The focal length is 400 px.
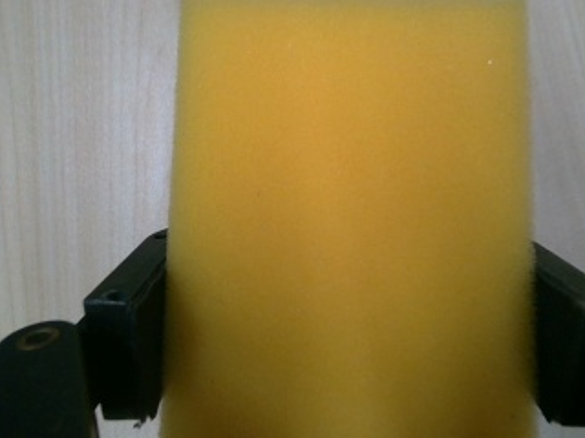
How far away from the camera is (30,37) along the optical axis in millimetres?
149

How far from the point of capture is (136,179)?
0.455 ft

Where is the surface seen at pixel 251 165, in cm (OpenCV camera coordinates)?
(-0.7, -0.9, 7.0)

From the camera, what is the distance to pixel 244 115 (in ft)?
0.231

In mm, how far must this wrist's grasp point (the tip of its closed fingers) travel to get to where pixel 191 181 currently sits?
52

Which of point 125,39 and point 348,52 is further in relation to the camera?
point 125,39

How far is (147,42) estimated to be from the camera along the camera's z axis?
145 mm

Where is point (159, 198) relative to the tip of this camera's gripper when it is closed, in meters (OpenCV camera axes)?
(-0.055, -0.014, 0.025)

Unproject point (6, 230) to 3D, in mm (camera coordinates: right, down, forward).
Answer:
(-101, 4, 140)

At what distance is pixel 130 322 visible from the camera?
64 millimetres

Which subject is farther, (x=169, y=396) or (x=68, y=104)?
(x=68, y=104)

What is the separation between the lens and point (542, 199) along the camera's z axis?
5.01 inches

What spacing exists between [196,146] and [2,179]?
0.113 metres

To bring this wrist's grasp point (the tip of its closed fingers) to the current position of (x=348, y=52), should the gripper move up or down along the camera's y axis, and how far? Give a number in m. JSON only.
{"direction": "up", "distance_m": 0.036}

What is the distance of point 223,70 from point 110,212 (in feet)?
0.287

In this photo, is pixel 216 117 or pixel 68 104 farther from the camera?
pixel 68 104

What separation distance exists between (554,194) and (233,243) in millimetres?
112

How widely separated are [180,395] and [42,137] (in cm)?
11.6

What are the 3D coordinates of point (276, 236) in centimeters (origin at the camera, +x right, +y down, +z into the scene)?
(-0.3, 0.3, 7.0)

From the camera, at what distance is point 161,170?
0.454 feet

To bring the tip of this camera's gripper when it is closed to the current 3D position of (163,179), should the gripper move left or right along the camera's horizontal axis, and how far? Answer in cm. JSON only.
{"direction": "left", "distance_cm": 5.4}

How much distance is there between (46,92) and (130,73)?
3.2cm

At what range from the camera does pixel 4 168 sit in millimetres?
143

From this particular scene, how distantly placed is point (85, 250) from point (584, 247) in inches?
6.47

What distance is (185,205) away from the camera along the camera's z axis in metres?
0.071
